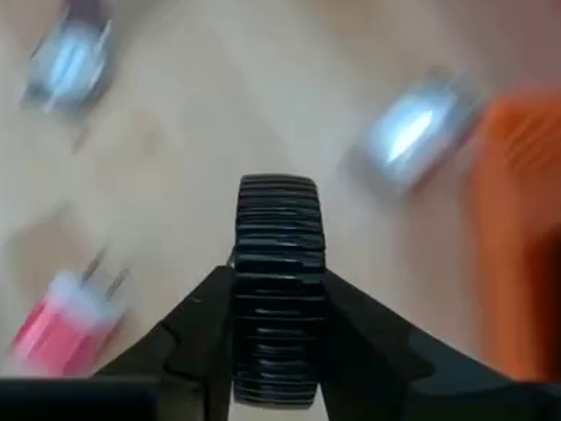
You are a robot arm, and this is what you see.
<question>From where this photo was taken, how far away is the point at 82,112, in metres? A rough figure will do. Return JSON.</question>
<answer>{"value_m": 0.21}</answer>
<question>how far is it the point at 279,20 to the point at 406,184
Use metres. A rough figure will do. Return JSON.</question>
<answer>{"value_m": 0.10}</answer>
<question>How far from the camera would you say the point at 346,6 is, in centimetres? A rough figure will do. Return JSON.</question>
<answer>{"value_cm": 21}</answer>
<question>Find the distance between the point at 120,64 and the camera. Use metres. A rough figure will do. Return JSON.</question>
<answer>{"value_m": 0.21}</answer>
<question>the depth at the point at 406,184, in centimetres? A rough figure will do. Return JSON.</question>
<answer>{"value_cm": 18}</answer>
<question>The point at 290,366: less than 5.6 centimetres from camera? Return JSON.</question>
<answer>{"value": false}</answer>
